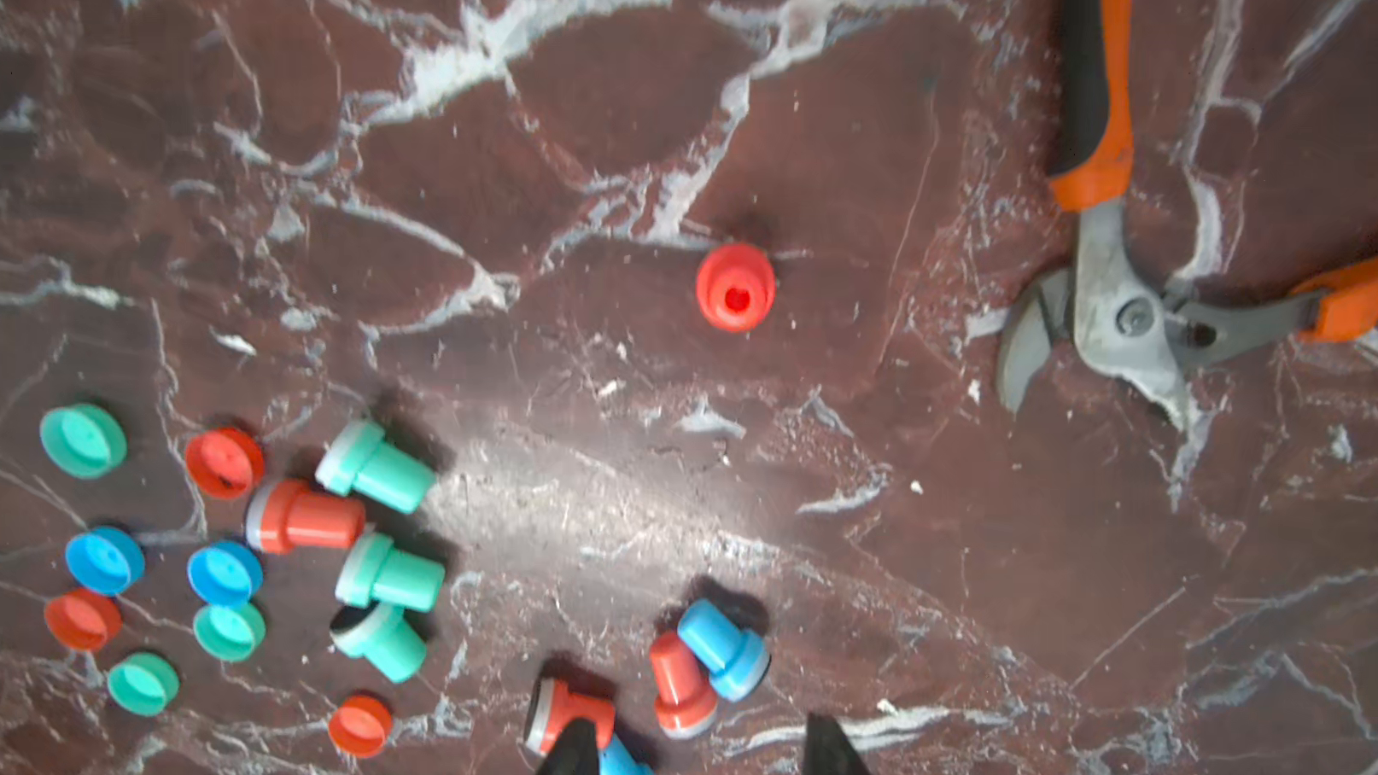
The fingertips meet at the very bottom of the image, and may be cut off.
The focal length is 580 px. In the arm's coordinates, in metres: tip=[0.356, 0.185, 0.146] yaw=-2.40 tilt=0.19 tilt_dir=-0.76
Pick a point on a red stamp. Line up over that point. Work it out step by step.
Red stamp: at (734, 287)
Spot straight below the gripper: (707, 456)
Gap right in the image ~ 0.008 m
Gap up in the image ~ 0.063 m
Image right, in the arm's axes = (cos(yaw), sin(yaw)) = (cos(-2.40), sin(-2.40)) = (-0.737, -0.675)
Image up, in the arm's axes = (-sin(yaw), cos(yaw)) = (0.675, -0.737)
Move = gap right * image right + gap up * image up = 0.008 * (-0.737, -0.675) + 0.063 * (0.675, -0.737) = (0.037, -0.052) m
Target = tip + move = (0.356, 0.185) + (0.037, -0.052) = (0.393, 0.133) m
Distance to move = sqrt(0.037**2 + (-0.052)**2) = 0.064 m
Lined up before moving (within 0.02 m)? 0.064 >= 0.02, so no
